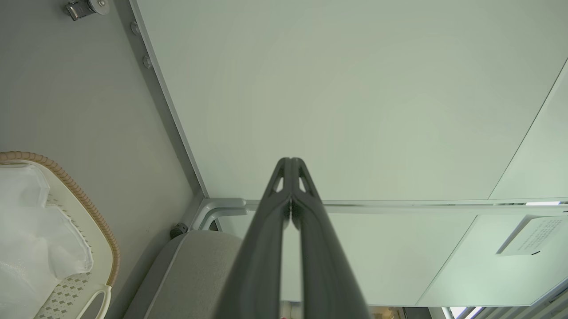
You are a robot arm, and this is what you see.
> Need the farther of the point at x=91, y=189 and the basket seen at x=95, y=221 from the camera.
The point at x=91, y=189.
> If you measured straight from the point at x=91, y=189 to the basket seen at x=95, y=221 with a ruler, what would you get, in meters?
0.184 m.
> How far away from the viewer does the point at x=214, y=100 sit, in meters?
0.664 m.
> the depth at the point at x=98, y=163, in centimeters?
50.9 cm.
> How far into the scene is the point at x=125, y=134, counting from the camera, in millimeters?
589 mm.
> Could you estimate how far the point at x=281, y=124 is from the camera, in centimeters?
69.4 cm.
